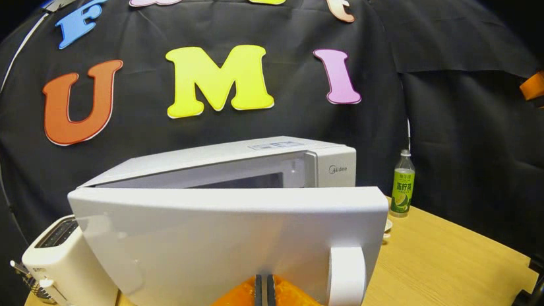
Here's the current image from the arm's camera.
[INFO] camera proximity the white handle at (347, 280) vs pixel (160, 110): The white handle at (347, 280)
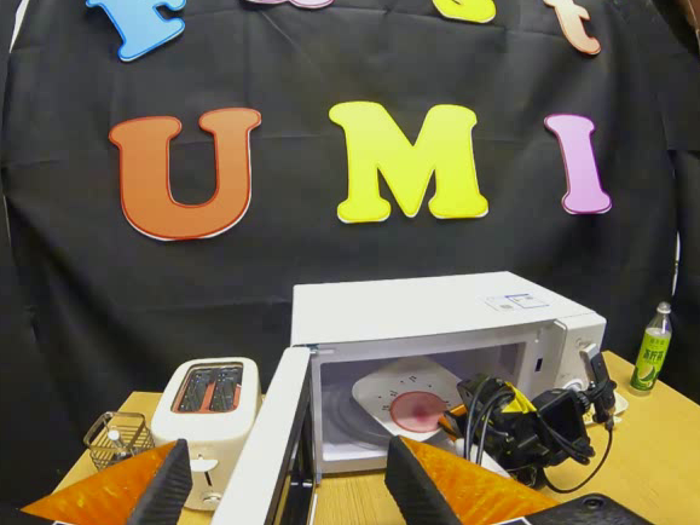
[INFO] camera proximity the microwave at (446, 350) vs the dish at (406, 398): The microwave
